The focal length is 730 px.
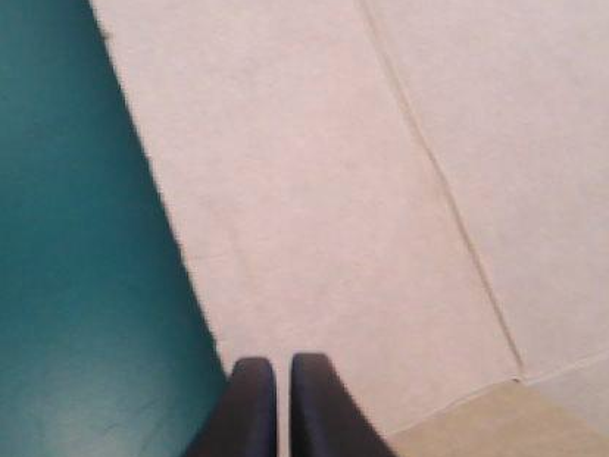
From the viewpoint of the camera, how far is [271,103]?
0.289m

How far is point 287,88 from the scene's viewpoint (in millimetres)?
289

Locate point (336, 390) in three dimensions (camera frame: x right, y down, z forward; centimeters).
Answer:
(0.4, 2.3, 10.2)

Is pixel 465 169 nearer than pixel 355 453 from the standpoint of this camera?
No

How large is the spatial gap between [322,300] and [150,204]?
0.079 meters

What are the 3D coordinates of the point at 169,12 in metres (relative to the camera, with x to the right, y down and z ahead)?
(-0.055, -0.089, 0.295)

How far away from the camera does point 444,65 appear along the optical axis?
0.931 ft

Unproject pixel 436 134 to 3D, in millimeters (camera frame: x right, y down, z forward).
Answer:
(51, -36, 282)

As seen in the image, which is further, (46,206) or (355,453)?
(46,206)

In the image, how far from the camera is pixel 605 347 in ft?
0.887

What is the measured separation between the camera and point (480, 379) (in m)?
0.273

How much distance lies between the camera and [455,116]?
282 mm

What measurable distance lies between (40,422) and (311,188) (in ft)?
0.462

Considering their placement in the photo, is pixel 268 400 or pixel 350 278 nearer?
pixel 268 400

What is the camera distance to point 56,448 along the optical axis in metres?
0.284

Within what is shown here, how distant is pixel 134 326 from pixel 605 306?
0.177m

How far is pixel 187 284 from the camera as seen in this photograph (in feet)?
0.935

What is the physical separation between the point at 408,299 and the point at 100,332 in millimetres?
121

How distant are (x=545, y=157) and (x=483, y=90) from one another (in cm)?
3.5

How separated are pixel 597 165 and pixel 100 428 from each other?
0.214 meters

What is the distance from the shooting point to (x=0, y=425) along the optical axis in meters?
0.287
